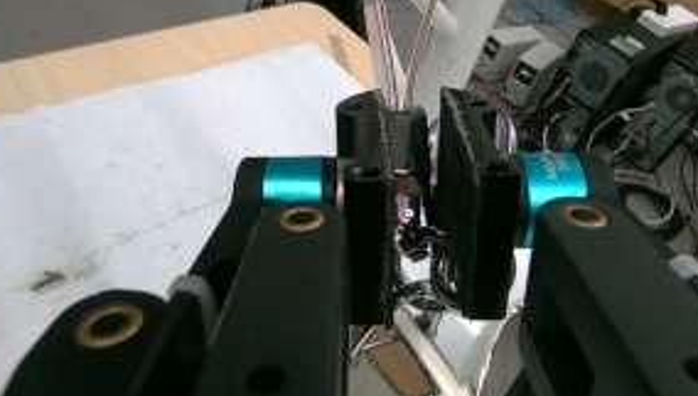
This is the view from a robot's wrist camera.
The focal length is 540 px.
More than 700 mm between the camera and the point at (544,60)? yes
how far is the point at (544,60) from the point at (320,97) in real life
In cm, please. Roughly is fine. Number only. 130
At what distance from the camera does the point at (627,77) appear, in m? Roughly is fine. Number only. 1.29
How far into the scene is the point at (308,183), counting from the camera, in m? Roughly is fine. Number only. 0.09
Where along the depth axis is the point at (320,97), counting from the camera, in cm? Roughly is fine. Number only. 45
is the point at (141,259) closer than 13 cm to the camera no
